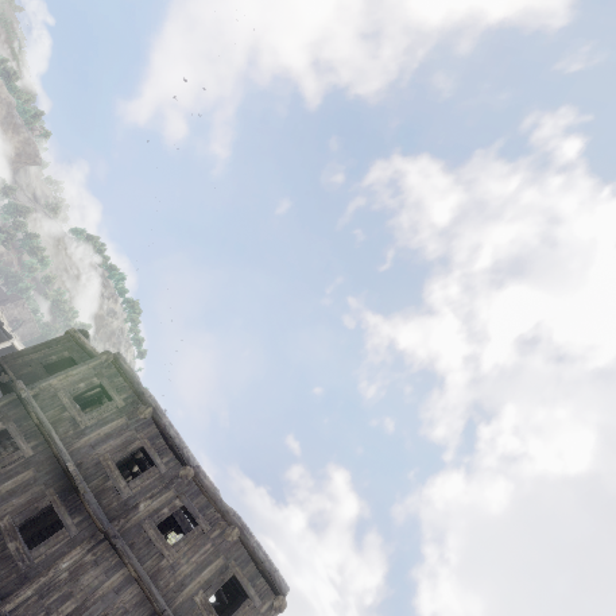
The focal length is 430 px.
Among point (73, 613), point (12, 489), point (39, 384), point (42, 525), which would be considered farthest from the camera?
point (42, 525)

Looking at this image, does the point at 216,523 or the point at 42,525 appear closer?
the point at 216,523

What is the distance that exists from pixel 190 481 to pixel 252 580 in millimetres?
3208

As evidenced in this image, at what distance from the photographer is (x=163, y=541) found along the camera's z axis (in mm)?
10709

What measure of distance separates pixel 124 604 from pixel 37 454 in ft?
14.7

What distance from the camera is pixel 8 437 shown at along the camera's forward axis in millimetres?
12865

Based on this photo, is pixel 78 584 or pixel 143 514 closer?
pixel 78 584

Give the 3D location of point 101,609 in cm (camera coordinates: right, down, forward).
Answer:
(-505, 735, 928)

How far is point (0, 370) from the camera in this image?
13333 millimetres

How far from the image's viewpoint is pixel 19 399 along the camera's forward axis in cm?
1102

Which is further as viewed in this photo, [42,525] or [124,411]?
[42,525]

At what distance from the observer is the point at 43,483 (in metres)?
10.3

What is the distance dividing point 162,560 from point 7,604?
11.7ft

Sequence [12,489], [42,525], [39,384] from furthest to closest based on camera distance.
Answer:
[42,525], [39,384], [12,489]

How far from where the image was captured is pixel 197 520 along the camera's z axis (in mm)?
11355

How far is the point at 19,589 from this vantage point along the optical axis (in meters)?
8.80

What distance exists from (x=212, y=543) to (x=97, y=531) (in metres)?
3.10

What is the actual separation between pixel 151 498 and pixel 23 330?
2421 inches

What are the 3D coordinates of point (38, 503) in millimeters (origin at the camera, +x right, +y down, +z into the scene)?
(-6986, 5049, 9917)

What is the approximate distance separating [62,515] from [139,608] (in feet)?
9.98

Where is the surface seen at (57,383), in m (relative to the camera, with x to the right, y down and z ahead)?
(-7.48, 2.27, 11.80)

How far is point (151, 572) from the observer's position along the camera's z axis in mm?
10239

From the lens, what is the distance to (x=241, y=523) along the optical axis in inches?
467
